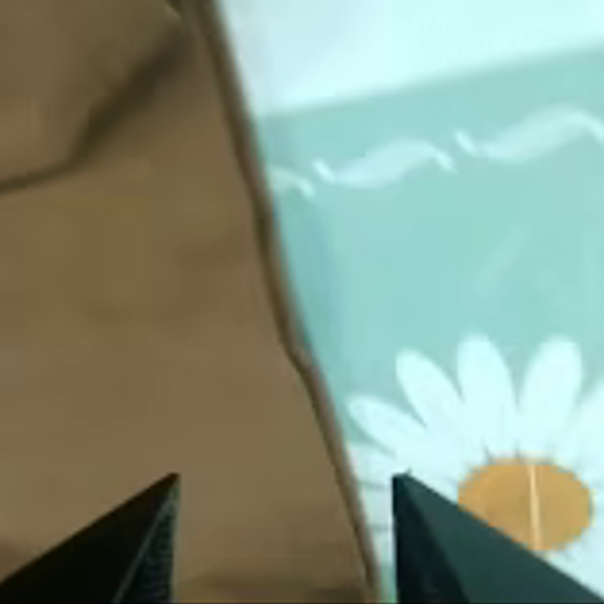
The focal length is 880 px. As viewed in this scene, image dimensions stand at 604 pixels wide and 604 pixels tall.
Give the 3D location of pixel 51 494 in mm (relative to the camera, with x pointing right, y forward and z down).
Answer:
(-97, 338, 75)

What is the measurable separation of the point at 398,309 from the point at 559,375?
0.167 feet

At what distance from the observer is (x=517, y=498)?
0.948 ft

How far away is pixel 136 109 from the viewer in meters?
0.245

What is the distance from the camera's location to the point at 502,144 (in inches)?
8.92

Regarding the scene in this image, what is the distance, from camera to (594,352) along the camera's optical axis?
25.3 cm

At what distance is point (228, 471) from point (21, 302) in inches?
3.66

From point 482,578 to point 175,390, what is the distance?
0.174m

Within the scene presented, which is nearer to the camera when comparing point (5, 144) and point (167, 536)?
point (167, 536)

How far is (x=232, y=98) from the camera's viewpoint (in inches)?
9.30

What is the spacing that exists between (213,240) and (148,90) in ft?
0.155

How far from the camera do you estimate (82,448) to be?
32.3 centimetres

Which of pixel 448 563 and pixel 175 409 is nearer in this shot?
pixel 448 563

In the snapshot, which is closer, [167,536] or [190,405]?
[167,536]

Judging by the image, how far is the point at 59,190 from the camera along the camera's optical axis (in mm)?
265

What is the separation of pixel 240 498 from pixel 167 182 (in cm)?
12.5

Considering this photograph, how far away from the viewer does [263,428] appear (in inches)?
11.73

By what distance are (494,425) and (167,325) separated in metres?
0.108

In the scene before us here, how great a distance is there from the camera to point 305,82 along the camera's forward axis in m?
0.232

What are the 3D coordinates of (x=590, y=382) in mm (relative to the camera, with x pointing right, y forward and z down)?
(84, 259, 24)

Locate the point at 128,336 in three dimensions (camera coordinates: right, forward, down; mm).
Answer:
(-57, 290, 11)
